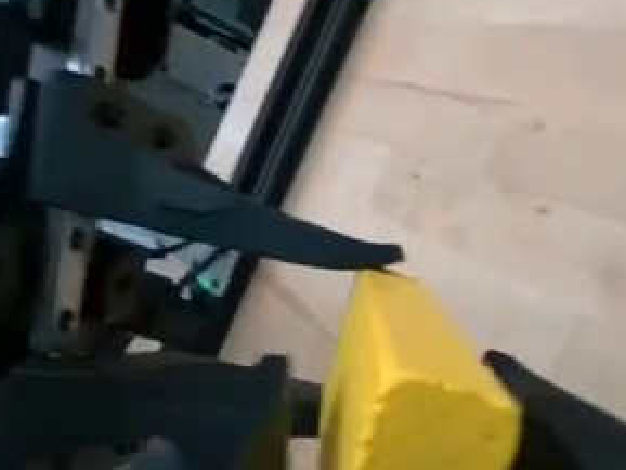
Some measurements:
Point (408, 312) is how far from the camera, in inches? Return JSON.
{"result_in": 4.2}
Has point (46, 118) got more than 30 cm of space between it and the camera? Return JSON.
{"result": false}
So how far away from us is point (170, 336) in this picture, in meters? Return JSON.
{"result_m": 0.583}
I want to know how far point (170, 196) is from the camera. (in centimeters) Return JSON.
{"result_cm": 15.4}
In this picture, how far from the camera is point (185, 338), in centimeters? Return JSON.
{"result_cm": 59.0}
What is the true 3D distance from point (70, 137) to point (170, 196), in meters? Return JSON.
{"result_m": 0.024}
